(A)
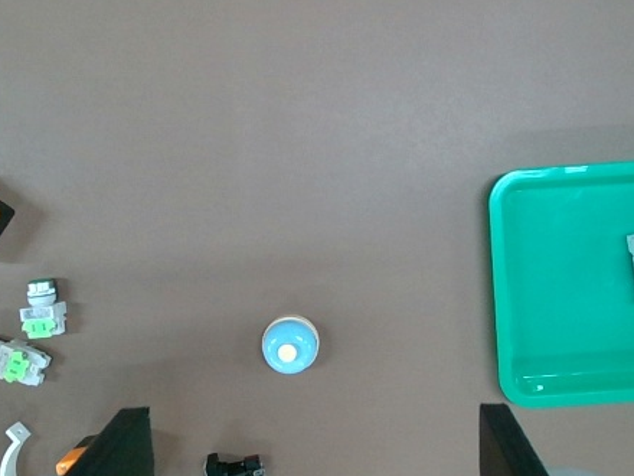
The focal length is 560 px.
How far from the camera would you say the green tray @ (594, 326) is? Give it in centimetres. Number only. 61.8
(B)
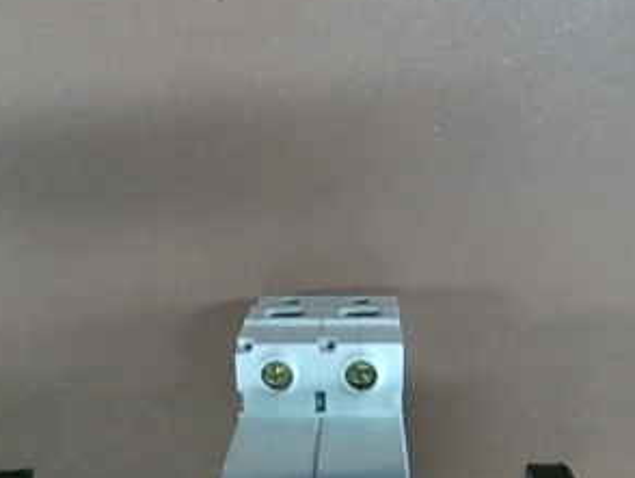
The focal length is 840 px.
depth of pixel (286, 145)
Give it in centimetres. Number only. 21.1
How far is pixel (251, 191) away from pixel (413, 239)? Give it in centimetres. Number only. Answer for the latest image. 4.3
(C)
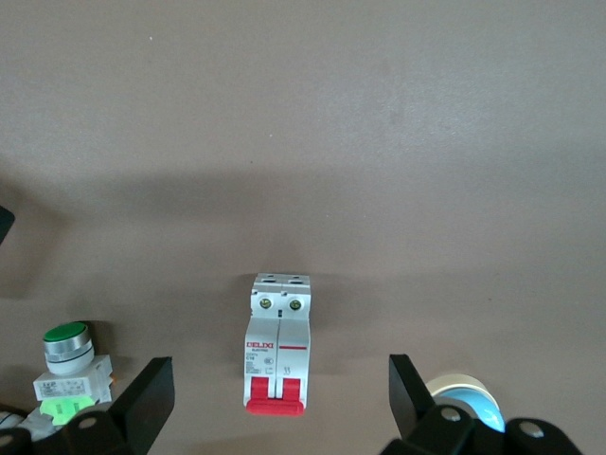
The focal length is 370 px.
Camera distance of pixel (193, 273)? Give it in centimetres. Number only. 25.8
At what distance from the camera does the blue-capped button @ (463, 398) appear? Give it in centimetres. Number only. 25.6
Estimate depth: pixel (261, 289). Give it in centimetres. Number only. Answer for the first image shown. 64.2
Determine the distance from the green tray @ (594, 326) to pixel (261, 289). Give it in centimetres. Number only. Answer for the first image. 38.1
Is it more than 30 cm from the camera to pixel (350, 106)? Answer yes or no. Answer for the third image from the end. yes
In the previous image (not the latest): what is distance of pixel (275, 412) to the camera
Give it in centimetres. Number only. 18.1
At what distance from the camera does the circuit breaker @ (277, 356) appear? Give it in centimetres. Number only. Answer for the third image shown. 20.1
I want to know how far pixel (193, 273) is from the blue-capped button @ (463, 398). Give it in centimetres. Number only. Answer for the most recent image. 20.9
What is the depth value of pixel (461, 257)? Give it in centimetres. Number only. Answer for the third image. 25.8
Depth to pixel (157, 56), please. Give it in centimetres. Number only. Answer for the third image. 22.9
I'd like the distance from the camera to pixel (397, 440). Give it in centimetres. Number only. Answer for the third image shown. 8.8
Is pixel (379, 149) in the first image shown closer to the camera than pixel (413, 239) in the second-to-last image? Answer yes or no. no
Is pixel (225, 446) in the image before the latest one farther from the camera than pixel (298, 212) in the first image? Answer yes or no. no
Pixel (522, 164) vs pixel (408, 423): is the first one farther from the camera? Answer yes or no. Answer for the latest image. yes
